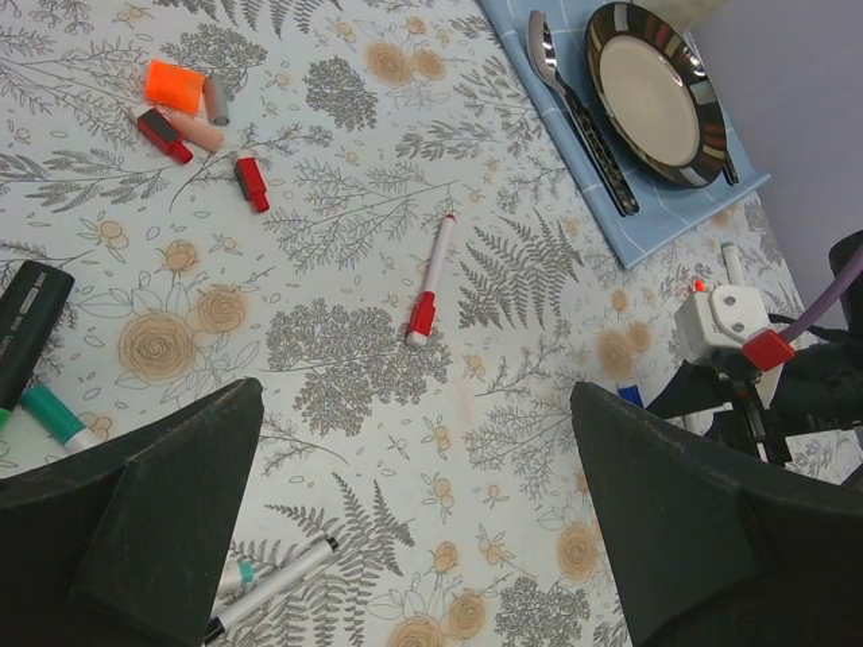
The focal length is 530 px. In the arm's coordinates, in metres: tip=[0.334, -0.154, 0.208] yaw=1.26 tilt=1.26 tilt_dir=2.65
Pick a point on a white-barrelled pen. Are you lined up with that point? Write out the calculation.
White-barrelled pen: at (321, 551)
Where the gripper would land, going straight down: (256, 452)
Error right in the image ≈ 0.040 m
Error up in the image ≈ -0.053 m
Image right, in the arm's axes = (cos(yaw), sin(yaw)) = (cos(1.26), sin(1.26)) = (0.306, 0.952)
Image up, in the arm's axes = (-sin(yaw), cos(yaw)) = (-0.952, 0.306)
Move = error right · image right + error up · image up = 0.040 · (0.306, 0.952) + (-0.053) · (-0.952, 0.306) = (0.063, 0.022) m
Target = tip + move = (0.334, -0.154) + (0.063, 0.022) = (0.397, -0.132) m
Distance to move = √(0.063² + 0.022²) = 0.067 m
Lined up (within 0.02 m)? 0.067 ≥ 0.02, so no
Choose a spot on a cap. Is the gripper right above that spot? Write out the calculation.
Cap: at (41, 403)
Where the gripper would land, going straight down: (256, 452)
Error right in the image ≈ -0.107 m
Error up in the image ≈ 0.017 m
Image right, in the arm's axes = (cos(yaw), sin(yaw)) = (cos(1.26), sin(1.26)) = (0.306, 0.952)
Image up, in the arm's axes = (-sin(yaw), cos(yaw)) = (-0.952, 0.306)
Move = error right · image right + error up · image up = -0.107 · (0.306, 0.952) + 0.017 · (-0.952, 0.306) = (-0.049, -0.097) m
Target = tip + move = (0.334, -0.154) + (-0.049, -0.097) = (0.285, -0.251) m
Distance to move = √((-0.049)² + (-0.097)²) = 0.109 m
Lined up (within 0.02 m)? 0.109 ≥ 0.02, so no
